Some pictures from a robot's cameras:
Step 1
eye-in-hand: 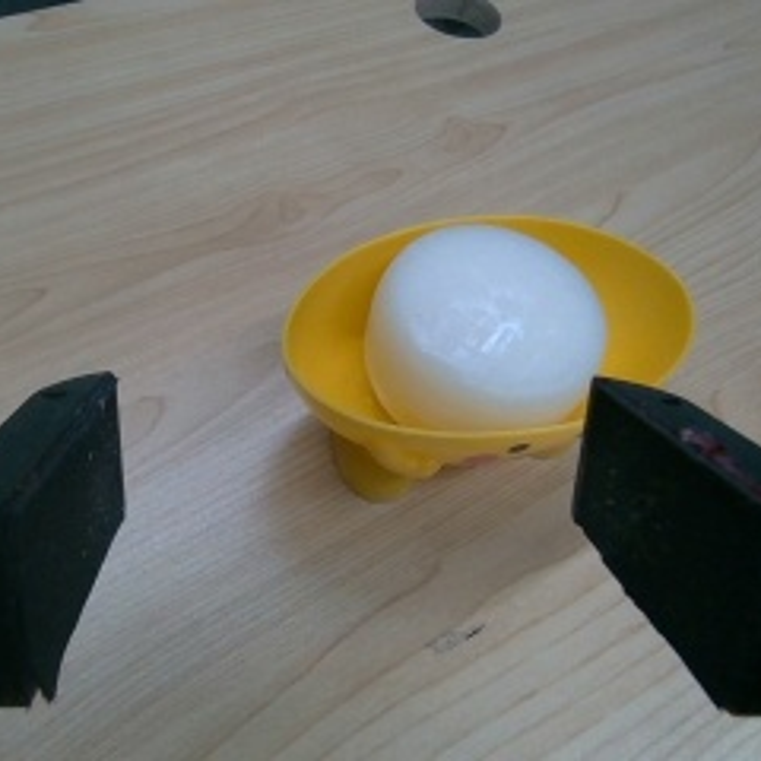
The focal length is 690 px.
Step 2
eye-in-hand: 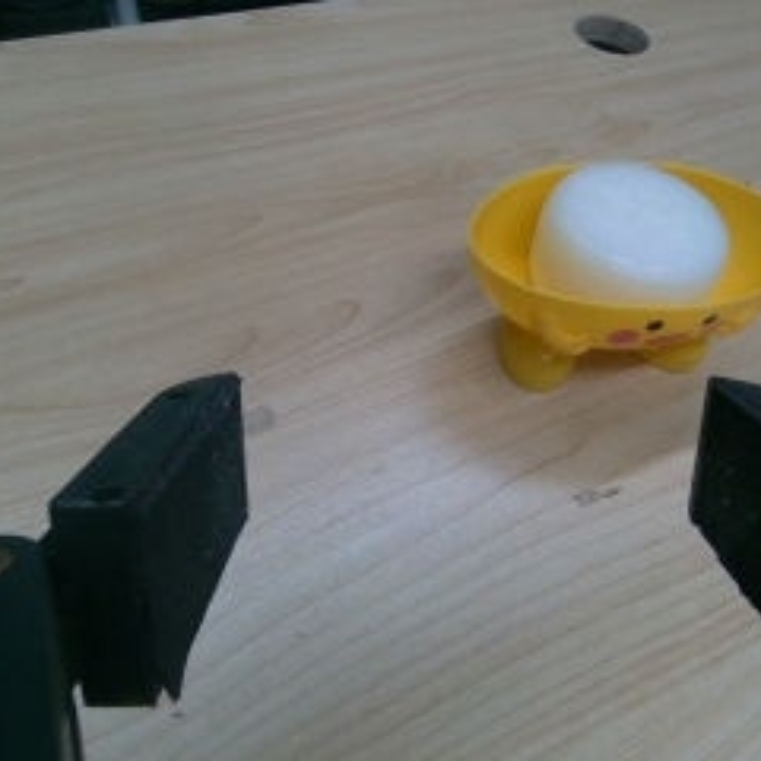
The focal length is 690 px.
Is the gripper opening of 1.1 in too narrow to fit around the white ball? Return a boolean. True
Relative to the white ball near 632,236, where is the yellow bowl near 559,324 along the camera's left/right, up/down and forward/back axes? Left: 0.9 in, down: 1.2 in, forward: 0.0 in.
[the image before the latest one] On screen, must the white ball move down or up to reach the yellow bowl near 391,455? Down.
